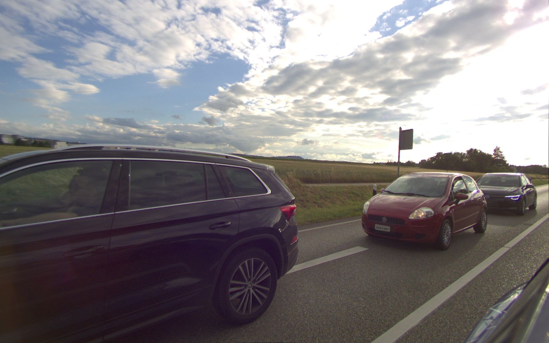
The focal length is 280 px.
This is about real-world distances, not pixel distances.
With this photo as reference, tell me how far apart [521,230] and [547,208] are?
6.82 metres

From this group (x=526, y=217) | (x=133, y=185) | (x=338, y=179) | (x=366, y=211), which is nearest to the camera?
(x=133, y=185)

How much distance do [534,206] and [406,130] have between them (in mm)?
5990

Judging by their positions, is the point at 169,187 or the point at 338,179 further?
the point at 338,179

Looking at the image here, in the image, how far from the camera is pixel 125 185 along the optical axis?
2159mm

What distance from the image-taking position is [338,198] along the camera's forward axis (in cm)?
1460

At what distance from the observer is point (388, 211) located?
5550 millimetres

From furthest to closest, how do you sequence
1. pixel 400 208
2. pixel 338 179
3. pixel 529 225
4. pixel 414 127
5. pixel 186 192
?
pixel 338 179 > pixel 414 127 > pixel 529 225 > pixel 400 208 > pixel 186 192

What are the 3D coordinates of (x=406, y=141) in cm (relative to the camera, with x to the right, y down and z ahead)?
(712, -134, 1486)

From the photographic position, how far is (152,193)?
2.34 m

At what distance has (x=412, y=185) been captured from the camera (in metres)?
7.49

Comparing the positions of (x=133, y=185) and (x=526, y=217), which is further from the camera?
(x=526, y=217)

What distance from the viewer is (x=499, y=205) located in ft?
32.6

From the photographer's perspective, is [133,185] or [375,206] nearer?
[133,185]

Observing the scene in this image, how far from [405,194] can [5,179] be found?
6273mm

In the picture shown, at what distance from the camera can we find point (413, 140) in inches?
568

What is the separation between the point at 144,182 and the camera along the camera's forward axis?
2.40 metres

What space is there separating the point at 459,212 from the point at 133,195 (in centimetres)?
615

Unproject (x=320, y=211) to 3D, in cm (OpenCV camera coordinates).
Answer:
(177, 149, 1002)

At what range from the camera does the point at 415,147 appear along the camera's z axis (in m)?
14.3

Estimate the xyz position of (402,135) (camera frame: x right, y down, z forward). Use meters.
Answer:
(6.98, -1.66, 15.06)

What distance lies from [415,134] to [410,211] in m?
10.3

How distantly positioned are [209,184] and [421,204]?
14.9 feet
